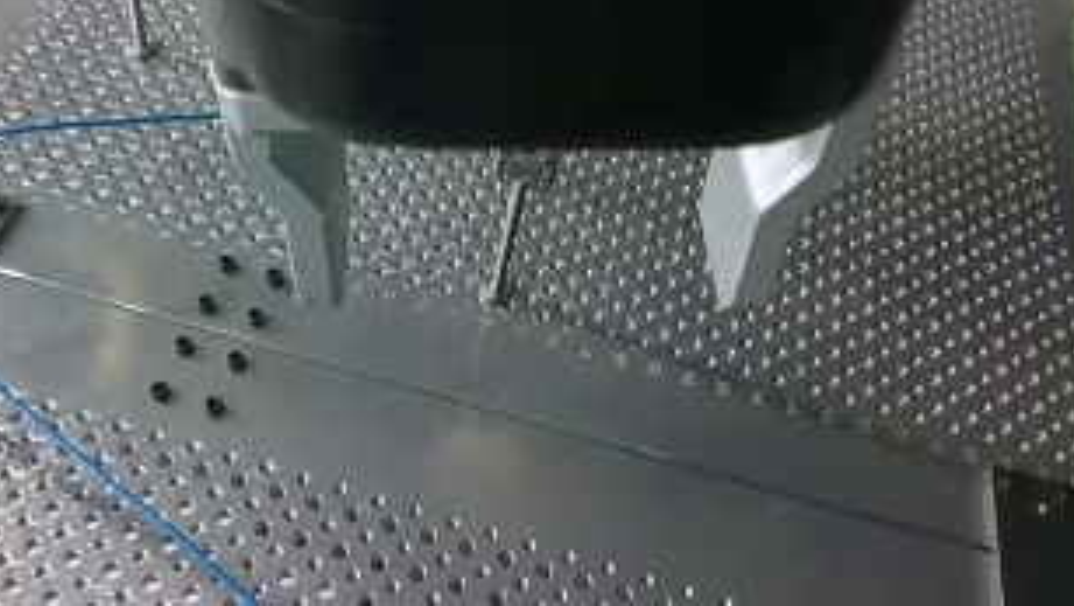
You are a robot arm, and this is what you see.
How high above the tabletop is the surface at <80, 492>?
About 0 millimetres.
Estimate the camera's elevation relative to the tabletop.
About 509 millimetres.
